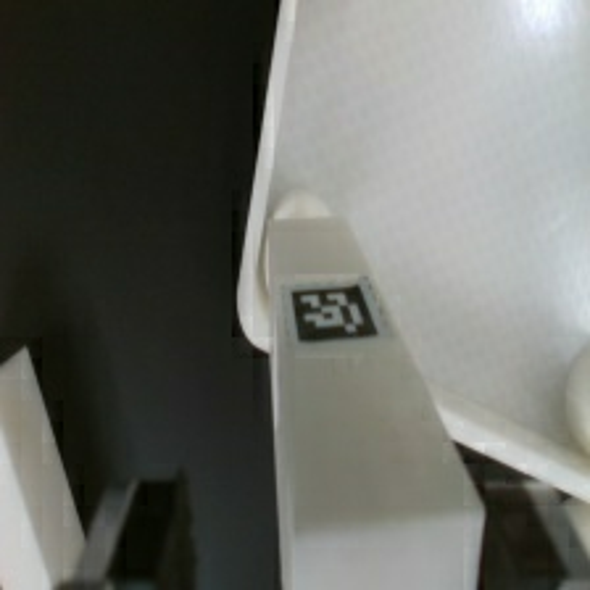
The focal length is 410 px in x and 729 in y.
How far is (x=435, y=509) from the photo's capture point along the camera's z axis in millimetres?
67

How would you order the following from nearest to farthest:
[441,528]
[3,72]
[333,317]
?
[441,528], [333,317], [3,72]

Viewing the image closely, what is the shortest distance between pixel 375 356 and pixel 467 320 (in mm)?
135

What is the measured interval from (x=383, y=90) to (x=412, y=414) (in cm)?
13.6

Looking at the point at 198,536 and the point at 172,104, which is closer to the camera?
the point at 172,104

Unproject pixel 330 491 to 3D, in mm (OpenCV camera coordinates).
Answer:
(5, 19, 69)

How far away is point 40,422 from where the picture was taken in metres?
0.20

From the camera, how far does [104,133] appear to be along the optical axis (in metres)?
0.20

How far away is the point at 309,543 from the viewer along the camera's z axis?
65 millimetres

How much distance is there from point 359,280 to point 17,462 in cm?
15.8

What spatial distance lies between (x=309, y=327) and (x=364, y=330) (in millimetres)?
14

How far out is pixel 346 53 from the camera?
0.643 feet

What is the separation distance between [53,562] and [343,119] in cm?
17.8

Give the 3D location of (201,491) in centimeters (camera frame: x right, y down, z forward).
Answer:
(-5.1, 5.9, 21.7)

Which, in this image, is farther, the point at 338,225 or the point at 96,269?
the point at 96,269

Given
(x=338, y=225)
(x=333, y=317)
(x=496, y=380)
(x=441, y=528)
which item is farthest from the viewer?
(x=496, y=380)

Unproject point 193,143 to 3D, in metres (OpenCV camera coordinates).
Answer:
(-0.050, -0.039, 0.198)

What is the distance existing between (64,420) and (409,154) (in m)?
0.19

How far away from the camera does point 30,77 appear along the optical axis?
19.1 centimetres

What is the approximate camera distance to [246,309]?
17.7 centimetres

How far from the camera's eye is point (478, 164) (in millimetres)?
205

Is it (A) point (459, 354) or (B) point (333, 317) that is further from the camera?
(A) point (459, 354)

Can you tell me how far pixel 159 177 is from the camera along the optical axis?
0.20m
